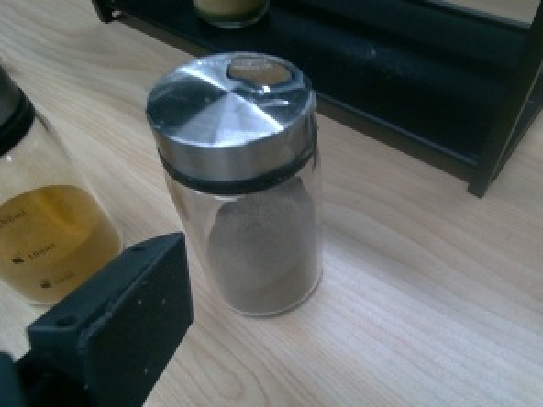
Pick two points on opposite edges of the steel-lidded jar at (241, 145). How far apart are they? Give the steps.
Real size ≈ 12.3 cm
Edges: (215, 56), (290, 307)
Size in pixels = √((290 − 215)² + (307 − 56)²) = 262 px
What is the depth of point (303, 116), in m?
0.138
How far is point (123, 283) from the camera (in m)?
0.070
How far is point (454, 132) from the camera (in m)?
0.268
